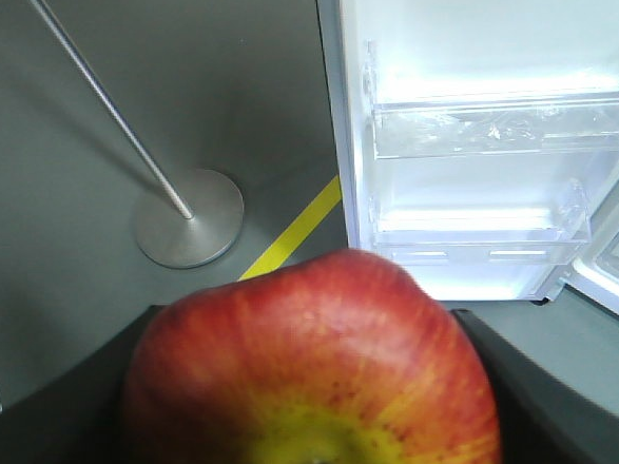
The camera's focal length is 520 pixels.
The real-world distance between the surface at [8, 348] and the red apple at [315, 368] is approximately 1329 mm.
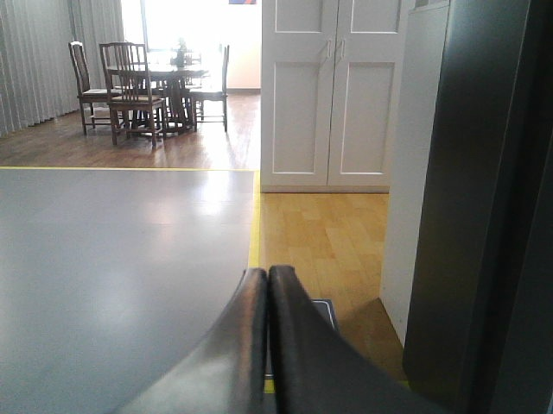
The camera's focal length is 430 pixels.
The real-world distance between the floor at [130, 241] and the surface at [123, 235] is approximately 110 mm.
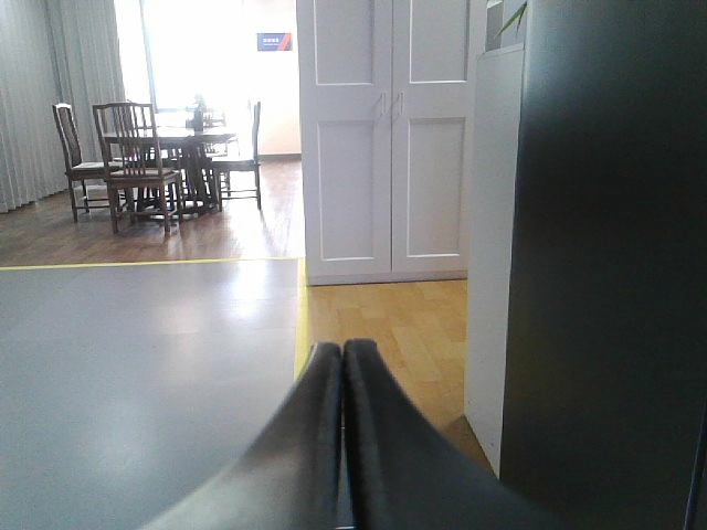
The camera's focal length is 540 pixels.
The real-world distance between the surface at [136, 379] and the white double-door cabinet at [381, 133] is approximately 1615 mm.
